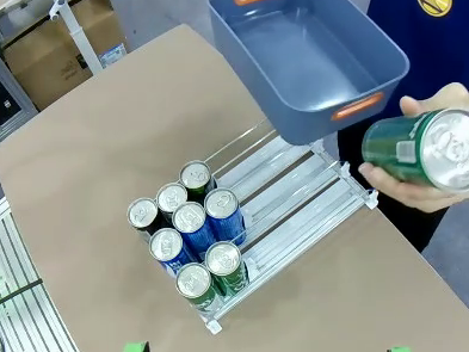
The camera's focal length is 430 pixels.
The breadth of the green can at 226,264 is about 46 mm.
